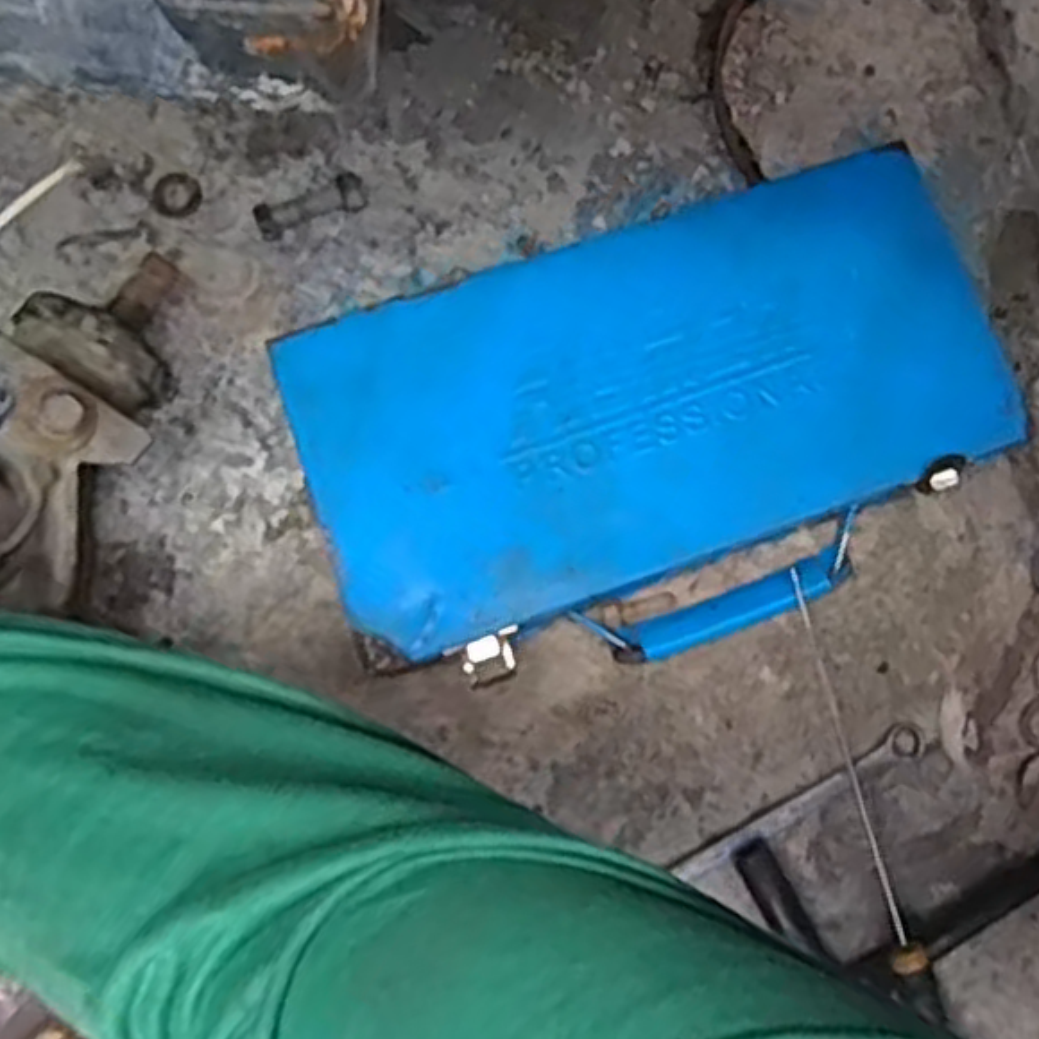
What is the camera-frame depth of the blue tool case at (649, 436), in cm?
52.5
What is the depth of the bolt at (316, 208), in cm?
55.3
